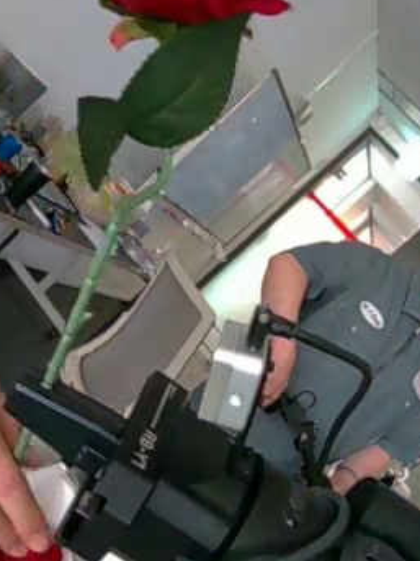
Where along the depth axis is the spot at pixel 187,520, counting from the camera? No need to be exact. 29 cm.
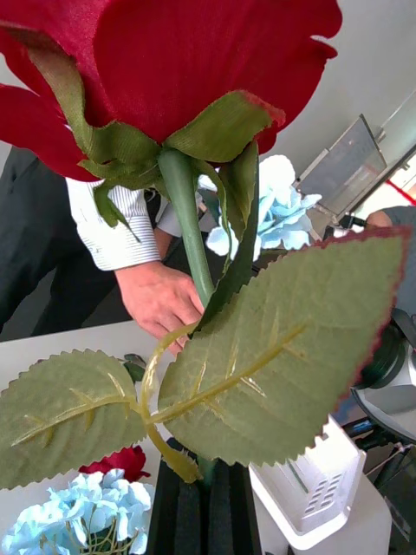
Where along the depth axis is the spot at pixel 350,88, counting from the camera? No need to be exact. 303 cm.
